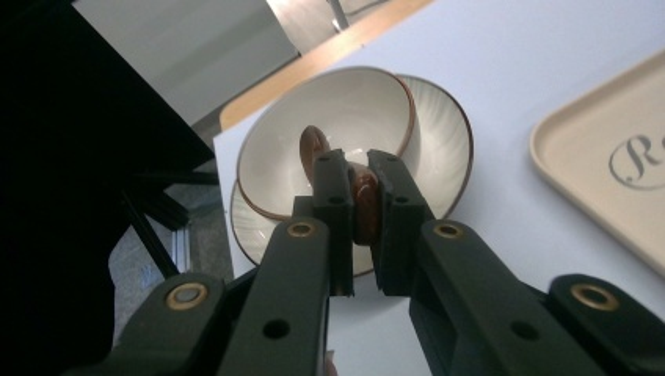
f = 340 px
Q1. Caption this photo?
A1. Gripper with brown utensil over stacked dishes

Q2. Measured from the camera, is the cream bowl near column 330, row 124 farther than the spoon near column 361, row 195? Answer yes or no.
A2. yes

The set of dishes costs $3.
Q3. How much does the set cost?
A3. $3

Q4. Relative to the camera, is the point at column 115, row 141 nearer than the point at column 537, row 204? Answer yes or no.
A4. no

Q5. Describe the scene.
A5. A dark gripper reaches over a white tabletop, with a brown utensil between its jaws. Beneath it, a pale bowl with a brown rim rests in a wider dish, and a beige tray with dark lettering lies to the right. Part of the floor shows past the table's edge.

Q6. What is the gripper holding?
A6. A brown utensil, likely a spoon

